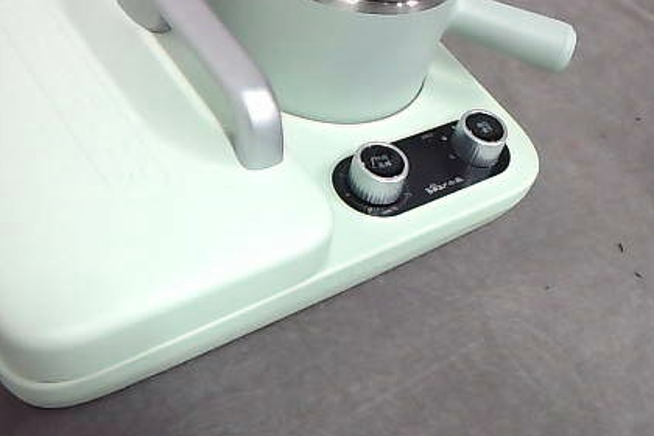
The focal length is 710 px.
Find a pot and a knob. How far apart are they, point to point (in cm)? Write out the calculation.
Pot: at (343, 52), depth ≈ 39.5 cm
Knob: at (481, 134), depth ≈ 45.2 cm
Difference in the image plane ≈ 8.9 cm
Depth difference = 45.2 − 39.5 = 5.7 cm
Total distance = √(difference in the image plane² + depth difference²) = √(8.9² + 5.7²) = 10.6 cm
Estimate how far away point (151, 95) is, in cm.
36.7
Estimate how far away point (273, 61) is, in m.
0.406
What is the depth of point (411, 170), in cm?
43.4
